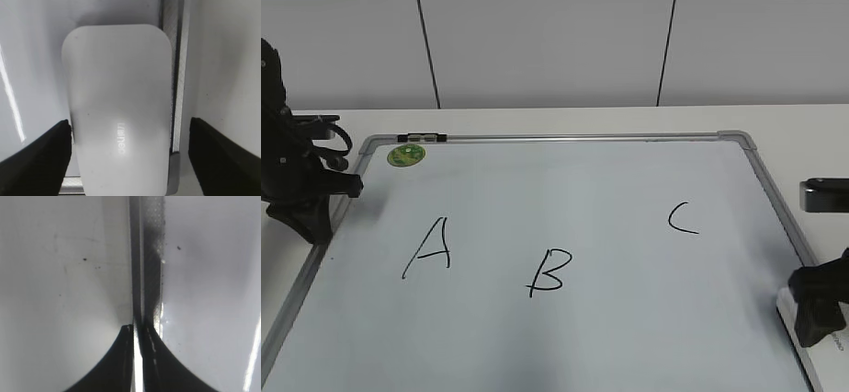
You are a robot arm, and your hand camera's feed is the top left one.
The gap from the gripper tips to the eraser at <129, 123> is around 0.6 centimetres.
